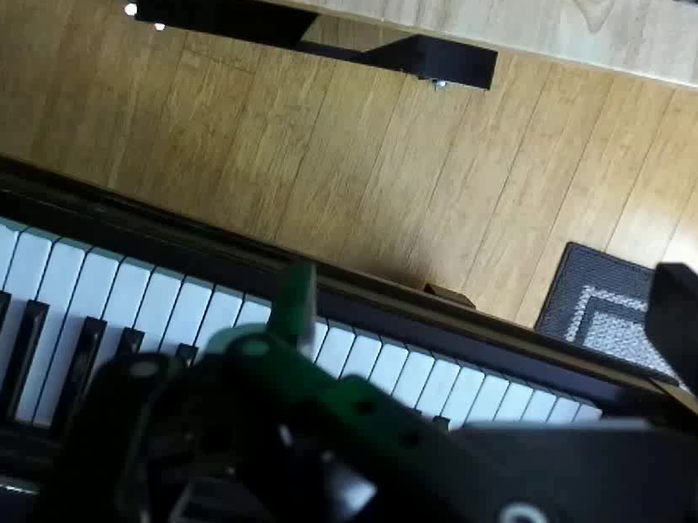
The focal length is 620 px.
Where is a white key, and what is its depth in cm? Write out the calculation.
Location: (100, 263)
Opposite edges: (46, 425), (105, 251)
Size in the image = sqrt((105 - 46)^2 + (425 - 251)^2) = 184 px
Actual size: about 14.7 cm
Depth = focal length * actual size / size in the image = 620 * 14.7 / 184 = 49.5 cm
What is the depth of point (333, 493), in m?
0.10
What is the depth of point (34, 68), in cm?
114.3
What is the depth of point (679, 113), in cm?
126.6
